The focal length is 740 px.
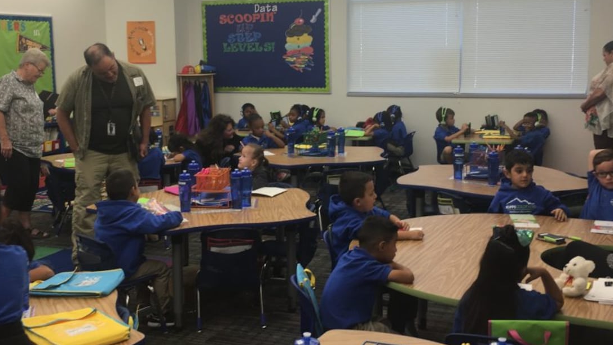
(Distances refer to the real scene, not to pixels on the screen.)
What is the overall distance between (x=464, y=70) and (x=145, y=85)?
574cm

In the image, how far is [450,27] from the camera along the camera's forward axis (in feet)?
33.6

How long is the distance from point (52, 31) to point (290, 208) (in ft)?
21.9

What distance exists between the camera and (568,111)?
979cm

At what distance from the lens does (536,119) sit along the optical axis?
9.65 metres

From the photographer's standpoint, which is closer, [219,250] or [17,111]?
[219,250]

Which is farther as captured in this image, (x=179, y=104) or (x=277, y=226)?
(x=179, y=104)

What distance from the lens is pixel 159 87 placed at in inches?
440

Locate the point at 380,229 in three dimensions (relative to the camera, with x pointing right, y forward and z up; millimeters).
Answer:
(312, 3154, -242)

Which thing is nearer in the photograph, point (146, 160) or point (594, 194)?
point (594, 194)

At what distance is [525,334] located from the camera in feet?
7.98

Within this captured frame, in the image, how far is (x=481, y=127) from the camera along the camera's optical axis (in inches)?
400

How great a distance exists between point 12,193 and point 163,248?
1458 millimetres

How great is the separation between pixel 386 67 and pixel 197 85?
2.83 meters

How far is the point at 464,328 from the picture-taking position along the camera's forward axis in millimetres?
2744

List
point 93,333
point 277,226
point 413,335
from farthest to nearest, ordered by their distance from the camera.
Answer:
point 277,226 > point 413,335 > point 93,333

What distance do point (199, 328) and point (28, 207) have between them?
284 centimetres

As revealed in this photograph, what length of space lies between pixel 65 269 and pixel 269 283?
1.54m

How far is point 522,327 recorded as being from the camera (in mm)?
2435

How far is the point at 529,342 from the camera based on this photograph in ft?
8.01

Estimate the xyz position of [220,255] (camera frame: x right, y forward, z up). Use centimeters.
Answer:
(-54, 468, -52)

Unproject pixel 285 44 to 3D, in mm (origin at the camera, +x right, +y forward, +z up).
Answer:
(-309, 10980, 1883)

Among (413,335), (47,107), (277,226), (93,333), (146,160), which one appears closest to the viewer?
(93,333)
